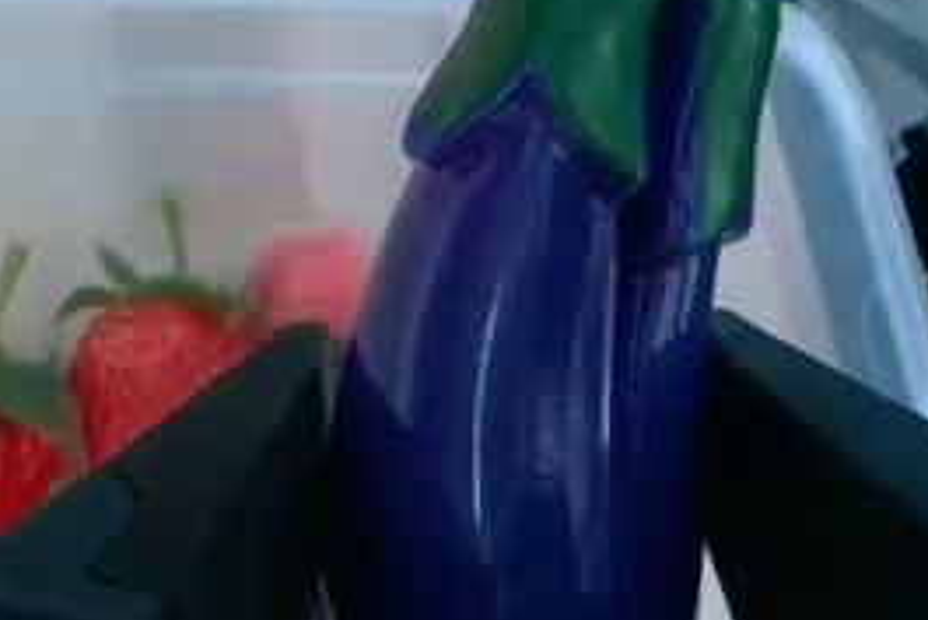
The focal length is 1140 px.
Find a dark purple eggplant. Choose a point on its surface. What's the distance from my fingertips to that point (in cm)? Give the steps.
Where the fingertips would meet: pixel (501, 368), depth ≈ 11.0 cm
Dark purple eggplant: pixel (544, 401), depth ≈ 8.4 cm
Ahead = object depth - fingertip depth = 8.4 - 11.0 = -2.6 cm
Right of the fingertips ≈ 0.1 cm
Down from the fingertips ≈ -0.2 cm
Distance = √(ahead² + right² + down²) = √((-2.6)² + 0.1² + (-0.2)²) = 2.6 cm
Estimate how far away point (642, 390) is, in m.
0.086
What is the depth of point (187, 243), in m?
0.222
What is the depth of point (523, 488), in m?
0.084
